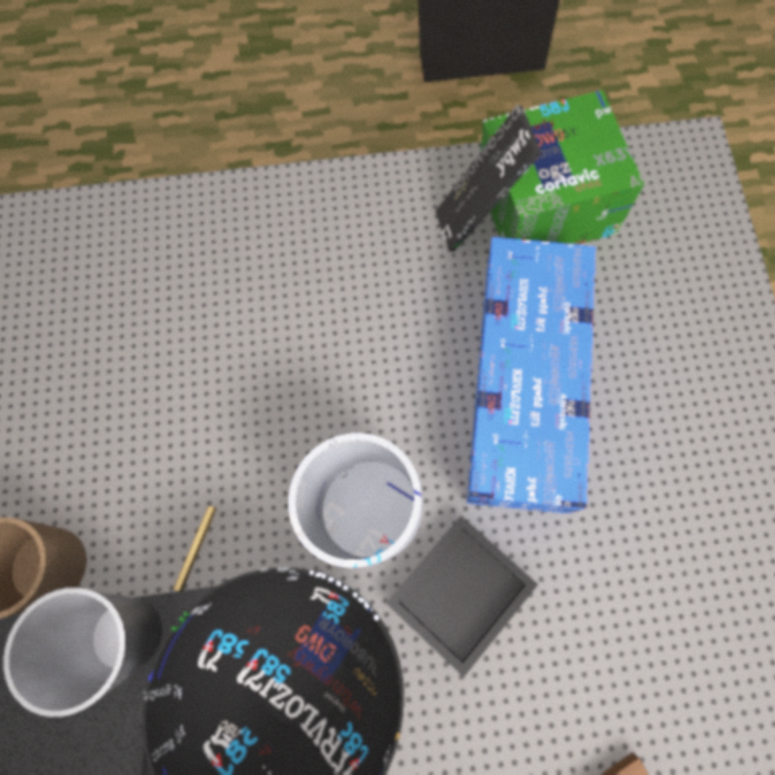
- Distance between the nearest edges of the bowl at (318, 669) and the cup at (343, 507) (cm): 1 centimetre
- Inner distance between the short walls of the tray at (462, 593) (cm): 7 centimetres
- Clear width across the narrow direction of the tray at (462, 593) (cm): 6 centimetres
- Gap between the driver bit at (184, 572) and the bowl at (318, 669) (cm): 6 centimetres
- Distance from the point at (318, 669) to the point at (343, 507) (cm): 12 centimetres
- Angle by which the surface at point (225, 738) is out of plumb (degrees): 40 deg
